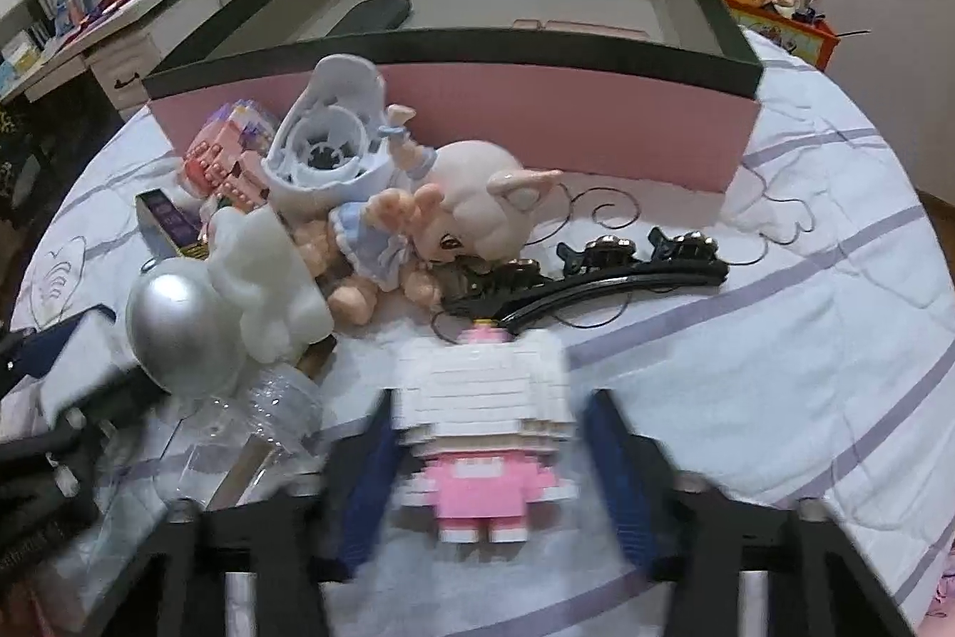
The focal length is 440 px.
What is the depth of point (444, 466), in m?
0.098
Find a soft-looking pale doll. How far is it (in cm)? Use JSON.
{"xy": [472, 200], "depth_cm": 12.0}
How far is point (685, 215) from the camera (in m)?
0.154
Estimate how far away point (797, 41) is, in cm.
65.8
